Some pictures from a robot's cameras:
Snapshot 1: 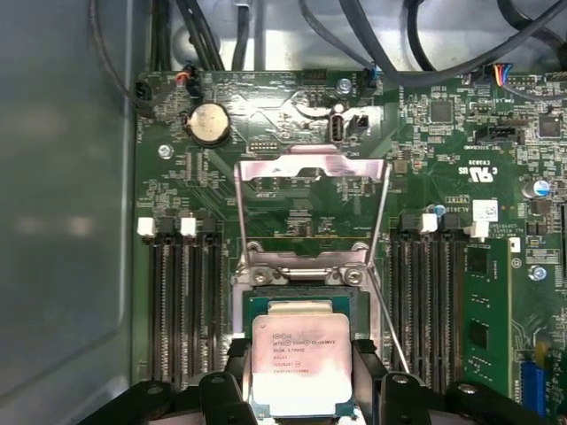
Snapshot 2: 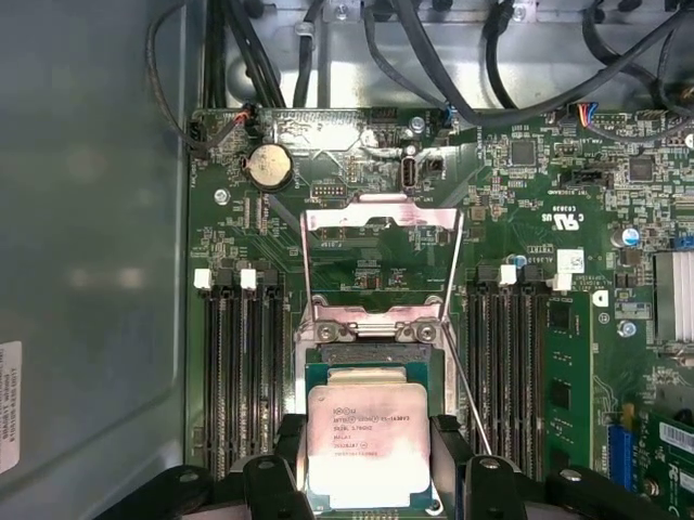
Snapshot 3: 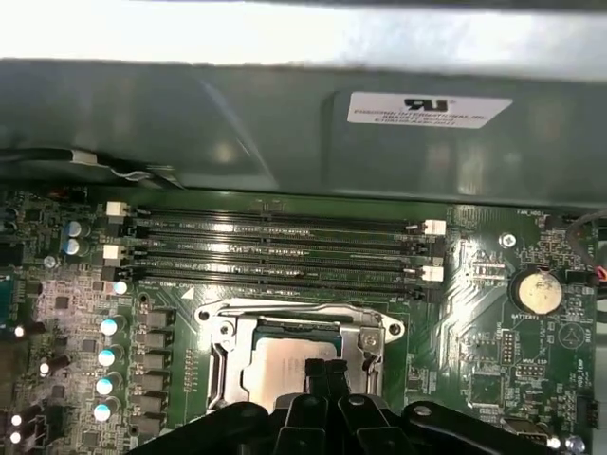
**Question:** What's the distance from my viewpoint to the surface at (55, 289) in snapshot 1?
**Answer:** 12.5 centimeters

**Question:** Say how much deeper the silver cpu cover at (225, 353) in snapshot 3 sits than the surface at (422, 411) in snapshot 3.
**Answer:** 7.6 centimeters

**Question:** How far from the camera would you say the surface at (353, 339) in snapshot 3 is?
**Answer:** 17.7 centimeters

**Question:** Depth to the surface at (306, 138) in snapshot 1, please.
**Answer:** 18.6 centimeters

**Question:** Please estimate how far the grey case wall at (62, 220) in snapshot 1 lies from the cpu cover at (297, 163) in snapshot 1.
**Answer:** 10.7 centimeters

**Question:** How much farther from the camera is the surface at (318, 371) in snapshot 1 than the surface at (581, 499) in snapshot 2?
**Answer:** 5.4 centimeters

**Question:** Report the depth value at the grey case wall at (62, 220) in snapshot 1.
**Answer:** 12.9 centimeters

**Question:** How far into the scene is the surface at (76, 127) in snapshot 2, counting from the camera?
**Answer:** 12.4 centimeters

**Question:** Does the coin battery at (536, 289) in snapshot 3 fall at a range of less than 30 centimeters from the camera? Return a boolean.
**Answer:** true

